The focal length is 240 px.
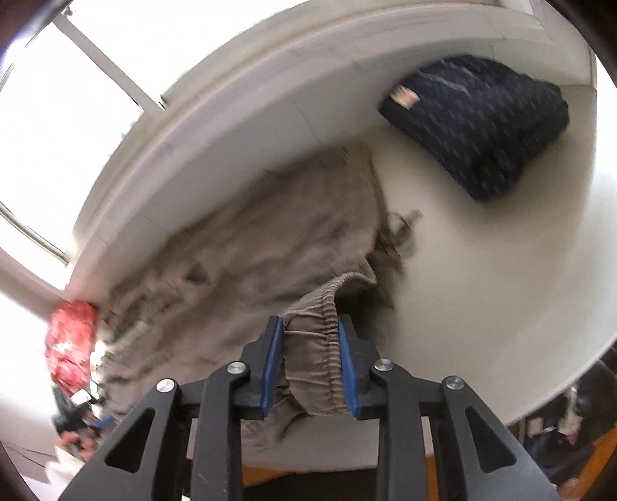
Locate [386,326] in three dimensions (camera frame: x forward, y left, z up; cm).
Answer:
(18.8, -6.7, -5.7)

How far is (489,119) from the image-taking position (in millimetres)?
136

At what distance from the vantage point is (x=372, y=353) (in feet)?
0.28

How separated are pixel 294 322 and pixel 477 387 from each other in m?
0.15

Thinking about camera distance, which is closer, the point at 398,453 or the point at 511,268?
the point at 398,453

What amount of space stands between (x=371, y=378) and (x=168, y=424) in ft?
0.23

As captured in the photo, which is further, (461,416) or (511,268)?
(511,268)

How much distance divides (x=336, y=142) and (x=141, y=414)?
1.411ft

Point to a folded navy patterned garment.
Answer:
(481, 119)

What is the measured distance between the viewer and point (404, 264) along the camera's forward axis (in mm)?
207

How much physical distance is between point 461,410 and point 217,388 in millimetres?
78

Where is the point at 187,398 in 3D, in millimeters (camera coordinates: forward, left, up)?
(63, 41, -48)

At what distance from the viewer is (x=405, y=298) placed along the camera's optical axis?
7.59 inches

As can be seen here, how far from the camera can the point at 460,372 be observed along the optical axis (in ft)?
0.45

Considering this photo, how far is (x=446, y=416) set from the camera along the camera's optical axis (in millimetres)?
52

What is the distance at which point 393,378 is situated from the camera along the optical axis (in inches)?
2.72

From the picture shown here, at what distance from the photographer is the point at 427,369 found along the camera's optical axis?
153mm

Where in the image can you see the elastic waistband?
(312,347)

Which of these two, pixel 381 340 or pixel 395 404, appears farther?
pixel 381 340

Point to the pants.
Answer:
(251, 262)

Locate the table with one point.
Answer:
(481, 308)
